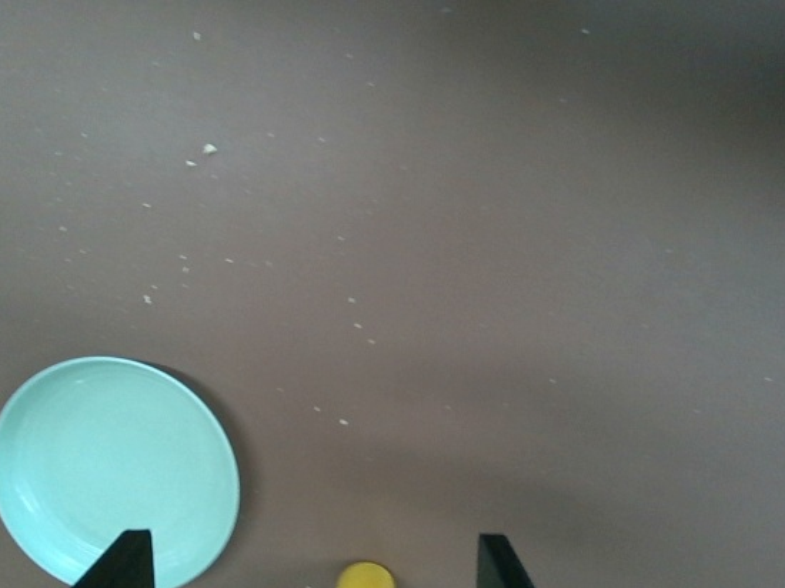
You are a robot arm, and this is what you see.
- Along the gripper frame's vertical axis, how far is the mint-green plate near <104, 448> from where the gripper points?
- The up/down move of the end effector in its own frame that lines it up with the mint-green plate near <104, 448> is 2.2 in down.
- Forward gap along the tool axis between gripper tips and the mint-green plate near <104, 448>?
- Counting only the direction the gripper points, the mint-green plate near <104, 448> is ahead of the jaw tips by 10.9 in.
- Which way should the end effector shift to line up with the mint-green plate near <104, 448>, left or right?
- To center on the mint-green plate near <104, 448>, the arm must translate left.
